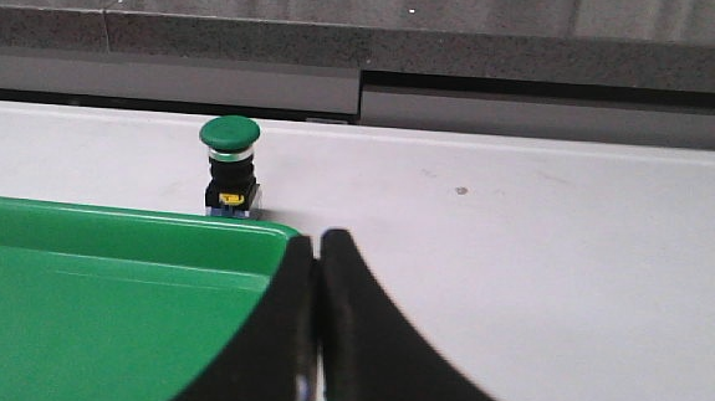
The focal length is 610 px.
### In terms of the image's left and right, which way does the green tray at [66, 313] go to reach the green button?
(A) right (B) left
A

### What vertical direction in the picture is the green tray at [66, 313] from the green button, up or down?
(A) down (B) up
A

